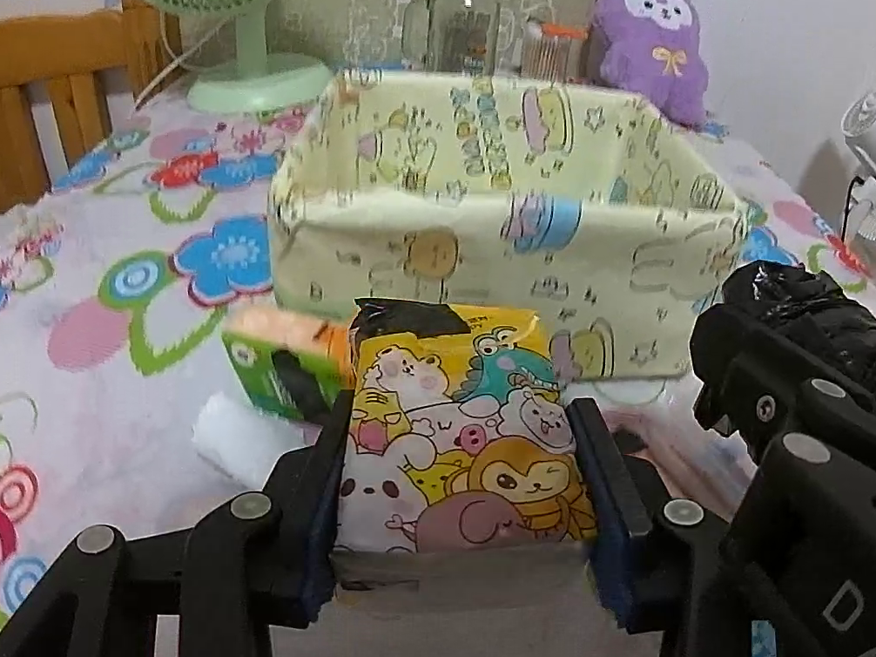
Prompt: Please work out how wide the yellow cartoon-animal tissue pack located at (459, 448) is. Measure in cm.
Response: 4.3

